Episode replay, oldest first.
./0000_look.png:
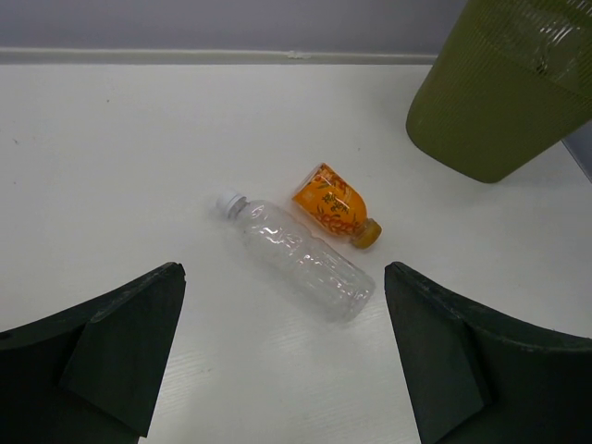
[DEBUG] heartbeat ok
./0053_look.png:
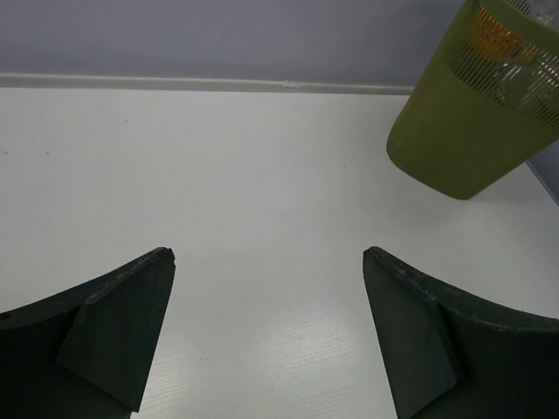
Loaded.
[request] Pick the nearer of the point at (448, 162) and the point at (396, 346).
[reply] point at (396, 346)
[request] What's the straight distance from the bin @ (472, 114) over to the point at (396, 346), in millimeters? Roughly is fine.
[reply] 494
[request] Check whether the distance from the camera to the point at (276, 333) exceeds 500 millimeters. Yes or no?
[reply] no
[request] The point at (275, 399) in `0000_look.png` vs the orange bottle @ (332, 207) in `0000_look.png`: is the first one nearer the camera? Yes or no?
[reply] yes
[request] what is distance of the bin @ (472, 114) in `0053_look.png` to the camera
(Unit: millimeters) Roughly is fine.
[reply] 497
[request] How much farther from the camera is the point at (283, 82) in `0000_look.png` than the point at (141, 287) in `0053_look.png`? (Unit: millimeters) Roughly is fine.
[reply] 493
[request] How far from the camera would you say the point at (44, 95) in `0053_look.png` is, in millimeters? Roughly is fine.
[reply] 542
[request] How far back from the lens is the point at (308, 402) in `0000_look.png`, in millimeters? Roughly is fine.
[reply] 386
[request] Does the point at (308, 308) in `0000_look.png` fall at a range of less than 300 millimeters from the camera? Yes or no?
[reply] no
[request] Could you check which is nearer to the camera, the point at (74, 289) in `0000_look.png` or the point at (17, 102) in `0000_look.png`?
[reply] point at (74, 289) in `0000_look.png`
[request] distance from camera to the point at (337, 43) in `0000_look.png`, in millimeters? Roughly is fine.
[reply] 676
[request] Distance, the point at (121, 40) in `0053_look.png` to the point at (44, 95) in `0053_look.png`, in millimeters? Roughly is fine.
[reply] 152
